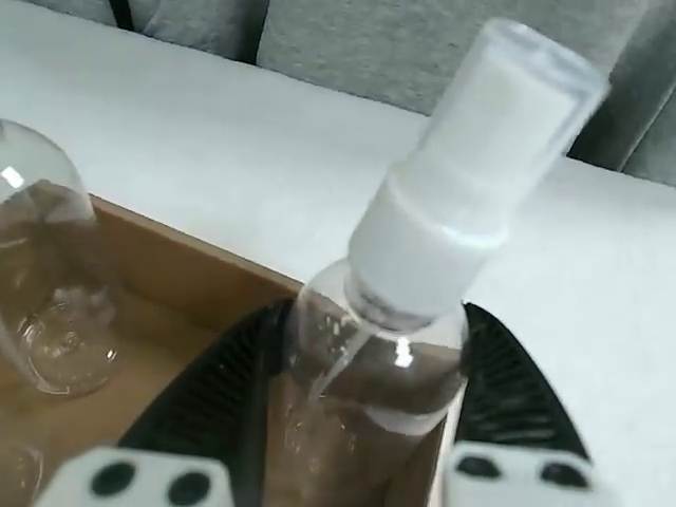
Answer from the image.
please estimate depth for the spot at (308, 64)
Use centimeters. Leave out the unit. 34.1
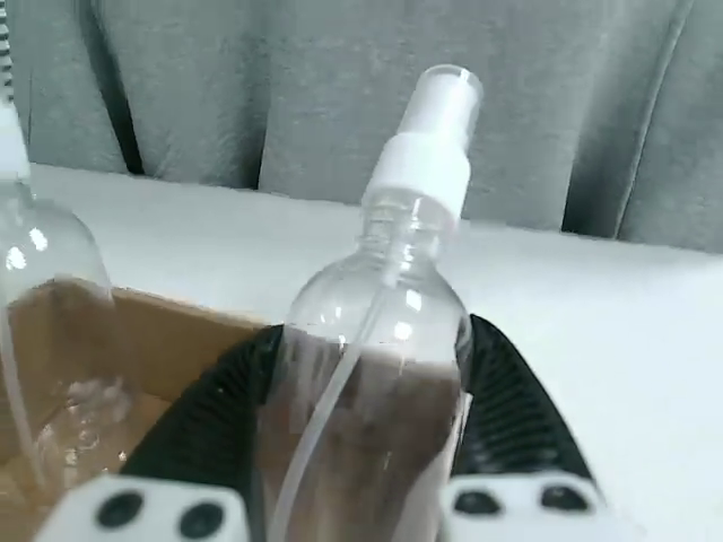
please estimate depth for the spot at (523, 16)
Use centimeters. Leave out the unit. 32.6
